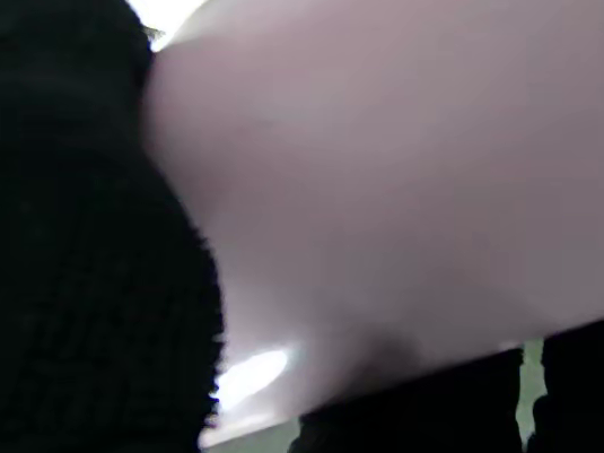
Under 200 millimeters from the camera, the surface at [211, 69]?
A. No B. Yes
B
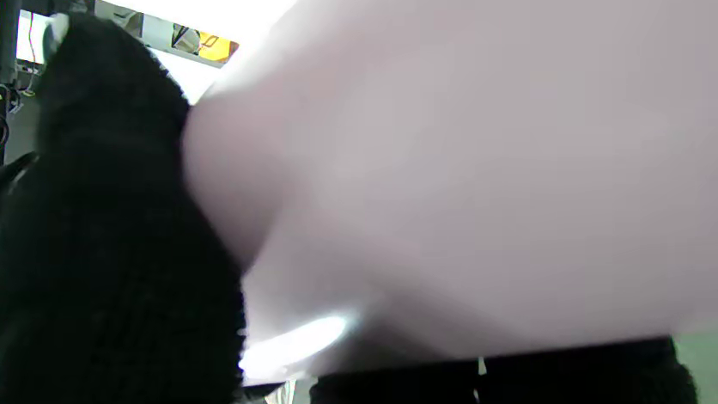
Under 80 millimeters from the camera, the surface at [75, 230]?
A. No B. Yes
B
